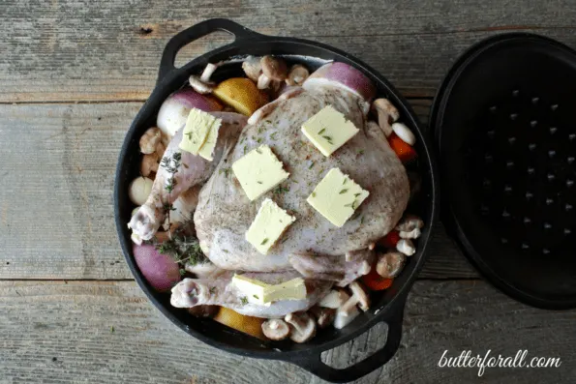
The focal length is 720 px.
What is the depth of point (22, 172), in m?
0.804
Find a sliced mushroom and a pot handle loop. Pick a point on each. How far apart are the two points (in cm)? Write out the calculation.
Sliced mushroom: at (385, 114), depth ≈ 66.9 cm
Pot handle loop: at (365, 363), depth ≈ 64.7 cm
Difference across the image ≈ 22.6 cm
Depth difference = 66.9 − 64.7 = 2.2 cm
Straight-line distance = √(difference across the image² + depth difference²) = √(22.6² + 2.2²) = 22.7 cm
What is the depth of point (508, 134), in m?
0.684
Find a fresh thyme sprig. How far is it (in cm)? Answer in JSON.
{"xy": [170, 180], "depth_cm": 64.7}
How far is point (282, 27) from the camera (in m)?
0.783
